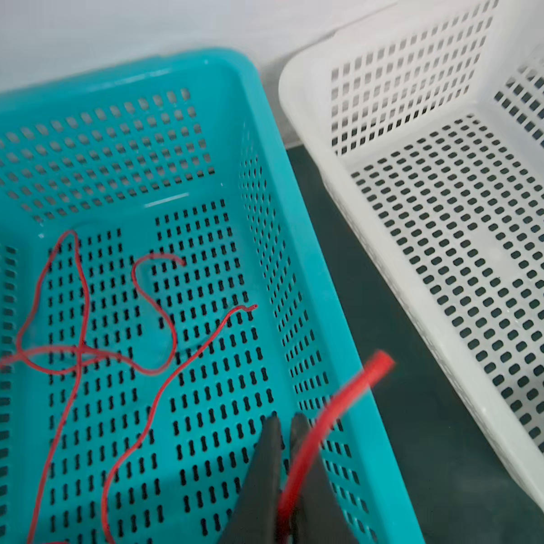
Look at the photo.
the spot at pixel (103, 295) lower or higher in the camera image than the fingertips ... higher
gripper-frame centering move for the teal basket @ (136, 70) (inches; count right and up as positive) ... [-4, 4]
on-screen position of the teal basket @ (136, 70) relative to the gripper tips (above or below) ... above
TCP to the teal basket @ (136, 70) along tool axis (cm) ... 19
